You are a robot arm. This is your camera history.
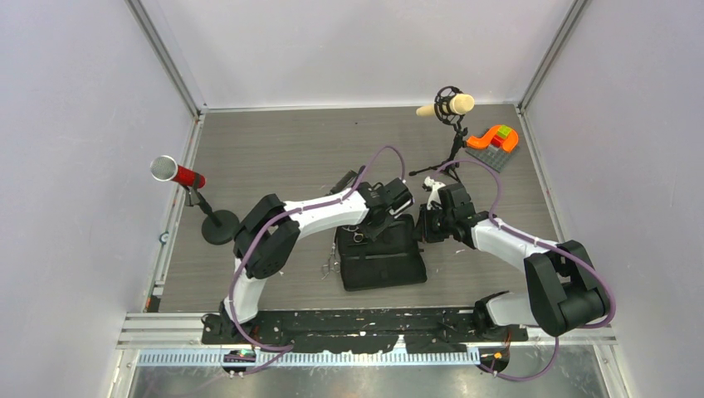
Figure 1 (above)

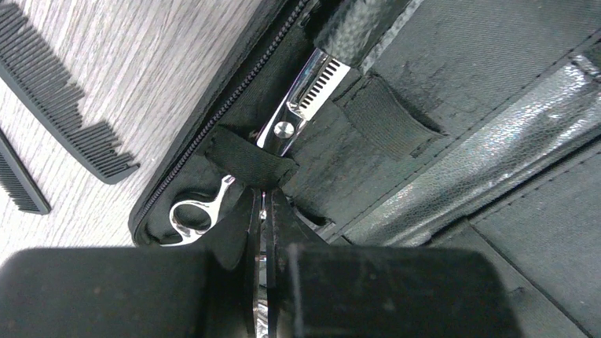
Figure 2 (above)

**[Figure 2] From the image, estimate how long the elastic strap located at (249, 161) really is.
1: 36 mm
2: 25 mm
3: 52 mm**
1

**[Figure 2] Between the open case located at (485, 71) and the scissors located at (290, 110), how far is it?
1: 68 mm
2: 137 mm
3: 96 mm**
1

